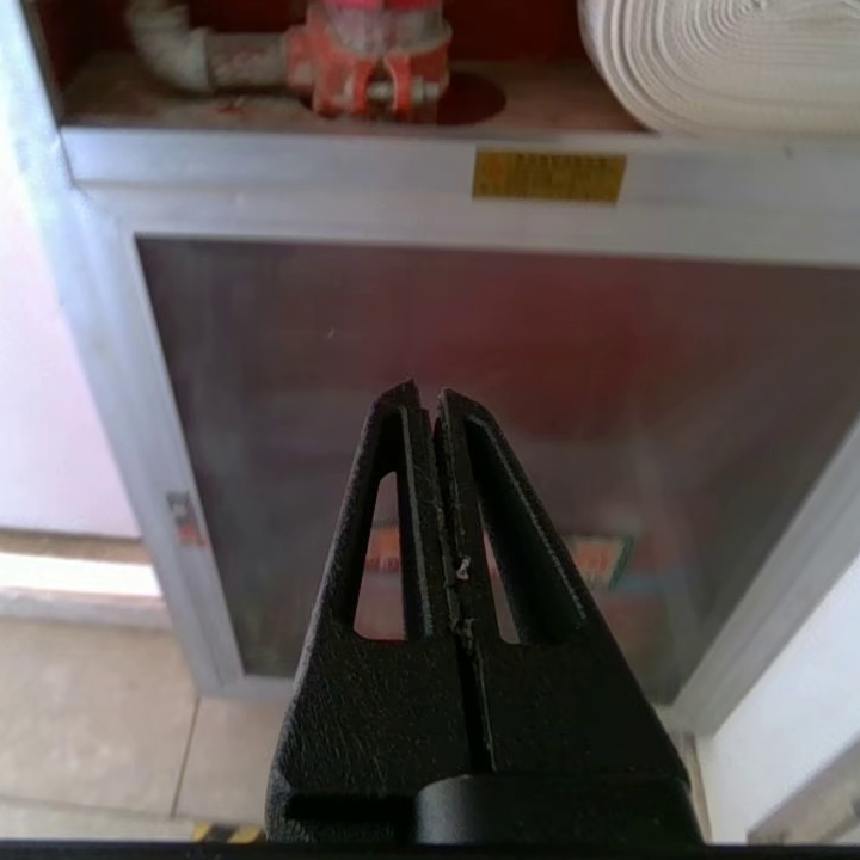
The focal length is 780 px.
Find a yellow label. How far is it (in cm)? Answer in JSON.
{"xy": [576, 177], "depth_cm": 48.1}
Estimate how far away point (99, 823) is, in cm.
110.5
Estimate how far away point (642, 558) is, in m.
0.77
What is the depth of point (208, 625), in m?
0.93
